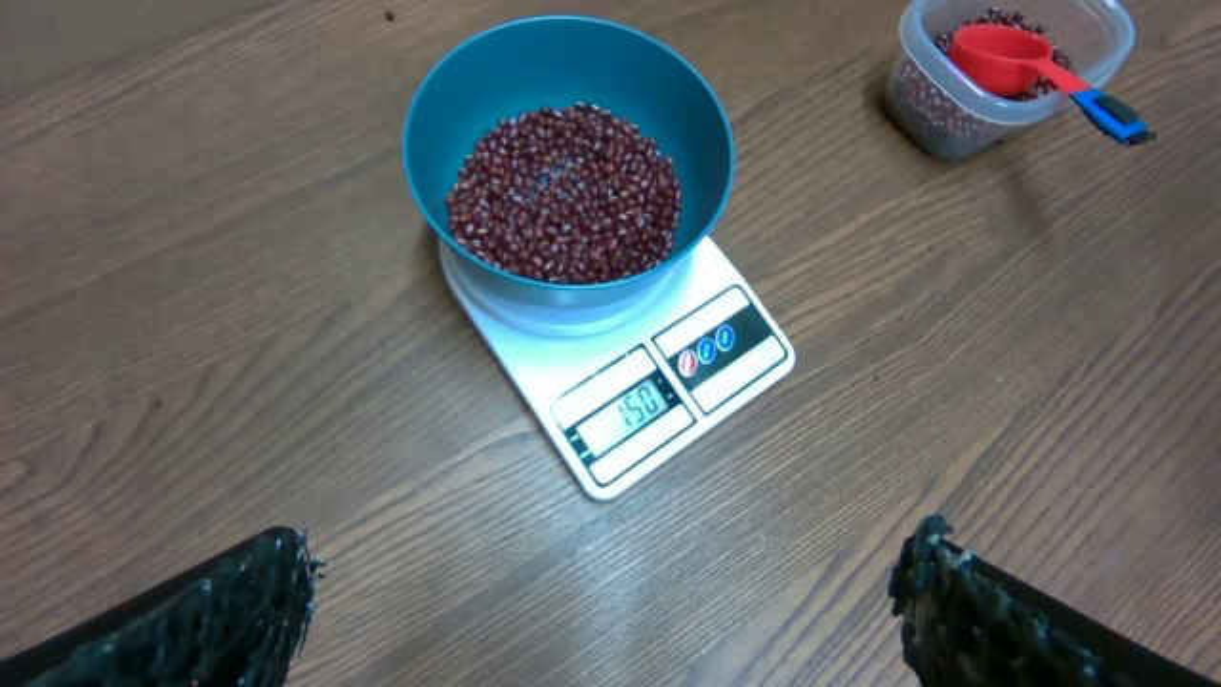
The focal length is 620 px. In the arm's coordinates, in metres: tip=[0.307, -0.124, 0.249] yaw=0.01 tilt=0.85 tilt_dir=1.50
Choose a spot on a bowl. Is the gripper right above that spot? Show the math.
Bowl: at (544, 60)
Going straight down, the gripper lands at: (565, 592)
Error right in the image ≈ -0.025 m
Error up in the image ≈ 0.282 m
Image right, in the arm's axes = (cos(yaw), sin(yaw)) = (cos(0.01), sin(0.01)) = (1.000, 0.010)
Image up, in the arm's axes = (-sin(yaw), cos(yaw)) = (-0.010, 1.000)
Move = error right * image right + error up * image up = -0.025 * (1.000, 0.010) + 0.282 * (-0.010, 1.000) = (-0.028, 0.282) m
Goal = tip + move = (0.307, -0.124) + (-0.028, 0.282) = (0.279, 0.158) m
Length of the move = sqrt((-0.028)^2 + 0.282^2) = 0.283 m
Lined up (within 0.02 m)? 0.283 >= 0.02, so no
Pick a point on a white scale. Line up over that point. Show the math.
White scale: at (634, 373)
Going straight down, the gripper lands at: (565, 592)
Error right in the image ≈ 0.034 m
Error up in the image ≈ 0.118 m
Image right, in the arm's axes = (cos(yaw), sin(yaw)) = (cos(0.01), sin(0.01)) = (1.000, 0.010)
Image up, in the arm's axes = (-sin(yaw), cos(yaw)) = (-0.010, 1.000)
Move = error right * image right + error up * image up = 0.034 * (1.000, 0.010) + 0.118 * (-0.010, 1.000) = (0.033, 0.118) m
Goal = tip + move = (0.307, -0.124) + (0.033, 0.118) = (0.340, -0.006) m
Length of the move = sqrt(0.033^2 + 0.118^2) = 0.123 m
Lined up already (within 0.02 m)? 0.123 >= 0.02, so no
